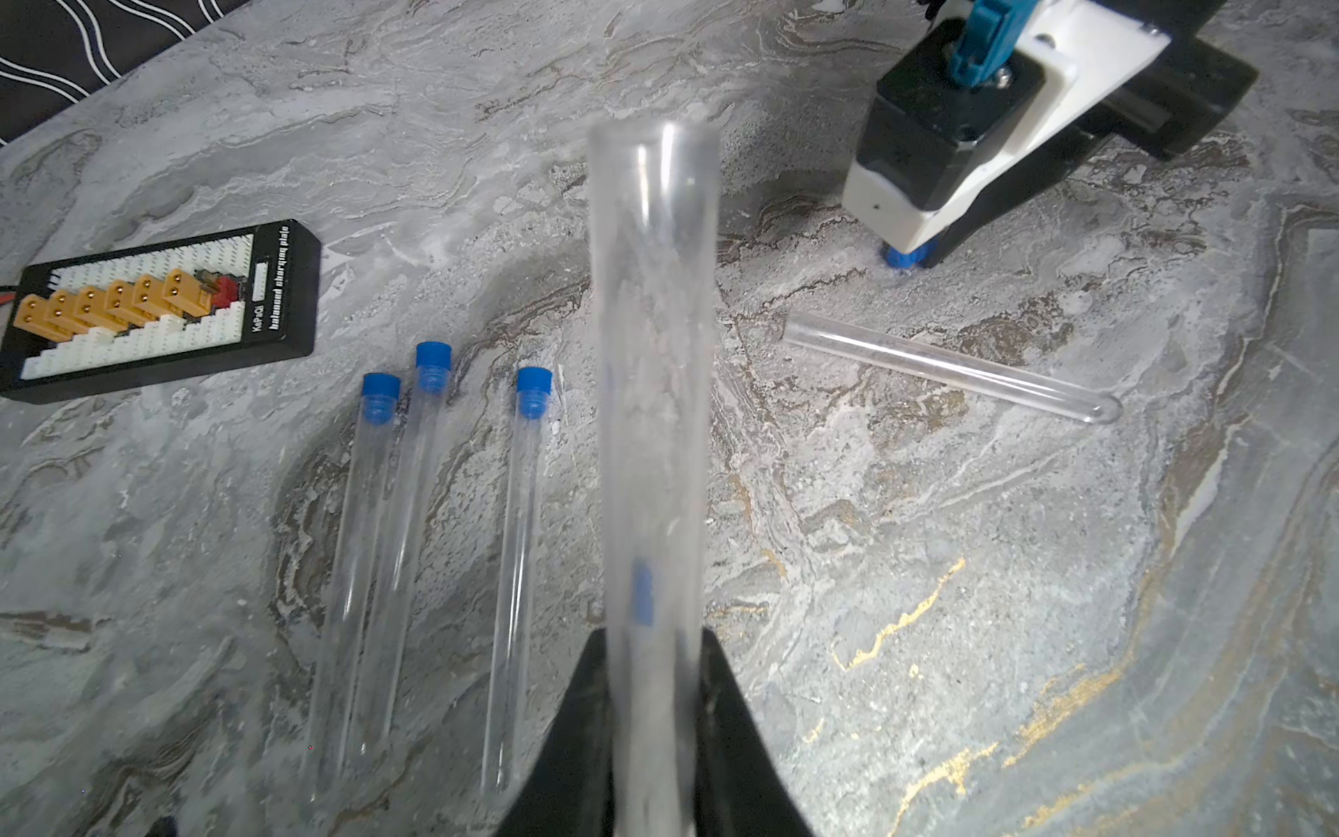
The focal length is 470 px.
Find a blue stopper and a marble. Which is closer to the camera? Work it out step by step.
Blue stopper: pixel (532, 379), depth ~ 21.8 cm
Marble: pixel (1025, 608), depth ~ 19.1 cm
Compare the depths: 19.1 < 21.8
Answer: marble
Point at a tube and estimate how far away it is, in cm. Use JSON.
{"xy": [959, 370], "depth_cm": 22.3}
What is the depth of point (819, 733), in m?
0.180
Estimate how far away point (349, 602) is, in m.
0.197
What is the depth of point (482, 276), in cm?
25.3
